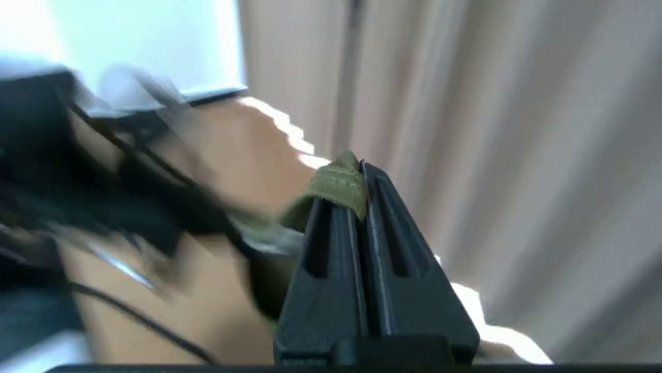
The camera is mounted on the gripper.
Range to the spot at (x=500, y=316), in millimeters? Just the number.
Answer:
1004
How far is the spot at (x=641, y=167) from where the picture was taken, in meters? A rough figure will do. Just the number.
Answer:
0.62
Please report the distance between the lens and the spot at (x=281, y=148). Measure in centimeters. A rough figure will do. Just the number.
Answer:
162
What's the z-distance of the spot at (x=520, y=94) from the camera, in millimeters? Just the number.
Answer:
730
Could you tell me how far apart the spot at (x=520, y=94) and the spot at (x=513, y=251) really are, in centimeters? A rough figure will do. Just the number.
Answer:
43
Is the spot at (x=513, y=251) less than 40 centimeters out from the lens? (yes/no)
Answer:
no
